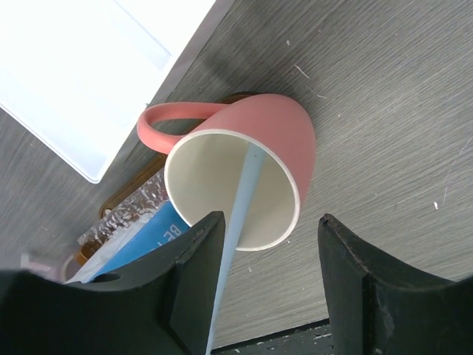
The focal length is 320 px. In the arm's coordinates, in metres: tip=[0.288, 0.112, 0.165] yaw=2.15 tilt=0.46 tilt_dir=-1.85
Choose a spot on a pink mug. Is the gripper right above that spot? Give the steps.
Pink mug: at (264, 120)
Where the gripper would land: (307, 151)
Offset right in the picture ≈ -0.020 m
Offset up in the picture ≈ 0.028 m
Picture right, in the arm's axes = (cos(yaw), sin(yaw)) = (cos(2.15), sin(2.15)) = (-0.547, 0.837)
Picture up, in the arm's axes = (-sin(yaw), cos(yaw)) = (-0.837, -0.547)
Move = offset right × picture right + offset up × picture up = -0.020 × (-0.547, 0.837) + 0.028 × (-0.837, -0.547) = (-0.012, -0.032) m
Goal = tip + move = (0.288, 0.112) + (-0.012, -0.032) = (0.276, 0.080) m
Length of the move = √((-0.012)² + (-0.032)²) = 0.034 m
Lined up (within 0.02 m)? 0.034 ≥ 0.02, so no
